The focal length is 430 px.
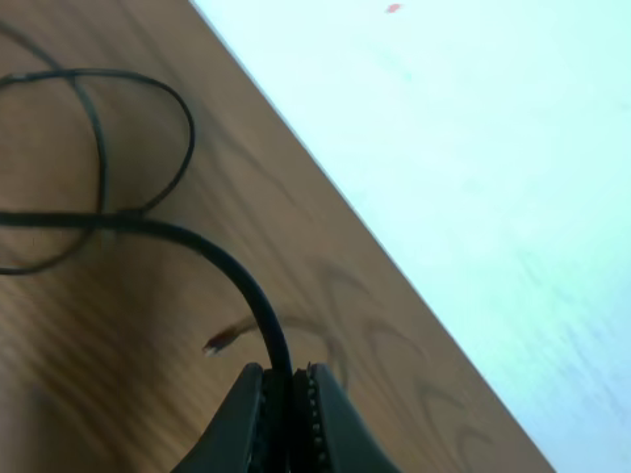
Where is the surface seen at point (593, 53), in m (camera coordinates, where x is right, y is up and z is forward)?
(0.209, 0.138, 0.333)

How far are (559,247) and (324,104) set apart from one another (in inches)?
11.00

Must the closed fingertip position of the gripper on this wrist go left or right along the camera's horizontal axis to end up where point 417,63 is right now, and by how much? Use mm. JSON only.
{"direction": "right", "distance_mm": 97}

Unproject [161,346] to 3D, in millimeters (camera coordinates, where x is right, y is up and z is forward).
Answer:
(-119, -85, 322)

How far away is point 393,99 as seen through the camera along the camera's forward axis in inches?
16.32

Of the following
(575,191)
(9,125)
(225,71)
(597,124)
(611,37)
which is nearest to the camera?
(9,125)

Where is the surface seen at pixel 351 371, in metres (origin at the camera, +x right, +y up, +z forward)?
(0.038, -0.143, 0.457)

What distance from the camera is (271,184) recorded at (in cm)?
44.6

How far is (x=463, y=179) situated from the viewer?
1.437ft

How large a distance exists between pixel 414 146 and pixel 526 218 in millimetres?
132

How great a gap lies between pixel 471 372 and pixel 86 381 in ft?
1.684

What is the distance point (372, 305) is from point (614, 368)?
29.0 centimetres

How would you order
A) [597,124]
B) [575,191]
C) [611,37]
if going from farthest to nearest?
[575,191] → [597,124] → [611,37]

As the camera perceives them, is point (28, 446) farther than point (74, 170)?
No

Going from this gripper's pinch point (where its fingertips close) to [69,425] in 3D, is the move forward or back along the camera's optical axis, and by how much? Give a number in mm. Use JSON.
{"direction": "forward", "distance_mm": 171}

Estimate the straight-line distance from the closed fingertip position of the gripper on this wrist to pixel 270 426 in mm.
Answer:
21

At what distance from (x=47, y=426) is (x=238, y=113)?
320 mm

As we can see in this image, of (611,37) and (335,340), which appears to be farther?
(335,340)

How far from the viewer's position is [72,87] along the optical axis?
325 mm

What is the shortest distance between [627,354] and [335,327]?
32.9cm

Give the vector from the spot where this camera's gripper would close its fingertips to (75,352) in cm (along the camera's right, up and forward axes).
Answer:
(-15.7, -4.6, 18.5)

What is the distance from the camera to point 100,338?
0.293 metres

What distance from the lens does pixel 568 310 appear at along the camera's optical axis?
1.602 ft

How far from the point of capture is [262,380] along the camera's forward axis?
8.3 centimetres

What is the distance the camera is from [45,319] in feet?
0.892

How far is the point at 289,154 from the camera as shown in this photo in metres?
0.477
